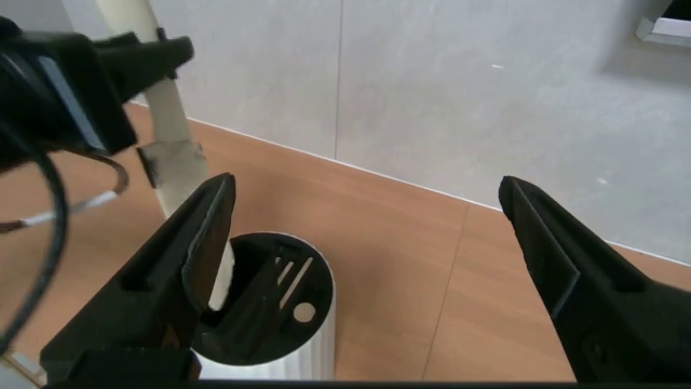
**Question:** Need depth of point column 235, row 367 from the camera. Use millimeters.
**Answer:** 267

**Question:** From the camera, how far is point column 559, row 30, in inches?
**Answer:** 19.0

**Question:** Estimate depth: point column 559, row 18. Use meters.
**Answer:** 0.476

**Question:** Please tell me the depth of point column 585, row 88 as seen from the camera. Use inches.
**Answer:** 20.0

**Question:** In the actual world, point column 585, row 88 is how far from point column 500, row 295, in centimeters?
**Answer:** 33.0

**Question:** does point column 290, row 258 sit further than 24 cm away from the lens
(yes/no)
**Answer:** yes

